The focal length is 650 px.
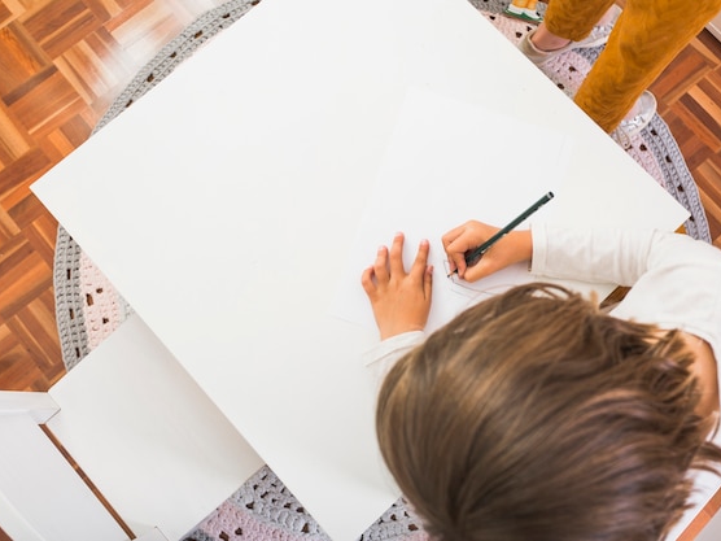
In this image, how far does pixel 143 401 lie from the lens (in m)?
0.91

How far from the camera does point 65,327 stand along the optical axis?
132 cm

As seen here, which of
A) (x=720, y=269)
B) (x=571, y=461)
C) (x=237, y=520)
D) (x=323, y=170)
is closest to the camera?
(x=571, y=461)

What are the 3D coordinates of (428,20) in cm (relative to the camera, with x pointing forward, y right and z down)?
(81, 9, -32)

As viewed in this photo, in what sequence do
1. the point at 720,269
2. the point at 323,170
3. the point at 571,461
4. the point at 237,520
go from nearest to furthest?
the point at 571,461
the point at 720,269
the point at 323,170
the point at 237,520

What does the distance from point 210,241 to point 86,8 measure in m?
0.95

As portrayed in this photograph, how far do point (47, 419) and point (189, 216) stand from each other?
0.37 m

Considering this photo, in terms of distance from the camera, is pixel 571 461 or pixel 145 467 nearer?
pixel 571 461

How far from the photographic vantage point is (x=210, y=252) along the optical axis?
0.79 metres

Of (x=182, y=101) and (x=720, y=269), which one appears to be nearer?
(x=720, y=269)

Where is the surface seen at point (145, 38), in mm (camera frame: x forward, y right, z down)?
(1432, -473, -512)

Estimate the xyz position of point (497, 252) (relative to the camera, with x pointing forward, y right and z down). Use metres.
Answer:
(0.74, 0.16, -0.02)

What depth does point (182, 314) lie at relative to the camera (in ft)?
2.54

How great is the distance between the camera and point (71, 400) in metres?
0.91

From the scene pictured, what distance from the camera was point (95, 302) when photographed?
1320 millimetres

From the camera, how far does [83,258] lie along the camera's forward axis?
1.34 m

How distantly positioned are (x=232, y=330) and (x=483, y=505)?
383mm

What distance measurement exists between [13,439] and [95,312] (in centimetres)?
55

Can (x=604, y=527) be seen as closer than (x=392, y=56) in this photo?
Yes

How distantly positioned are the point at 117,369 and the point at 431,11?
64cm

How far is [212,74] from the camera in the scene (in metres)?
0.82

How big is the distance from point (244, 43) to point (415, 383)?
20.0 inches

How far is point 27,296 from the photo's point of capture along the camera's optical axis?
1343mm
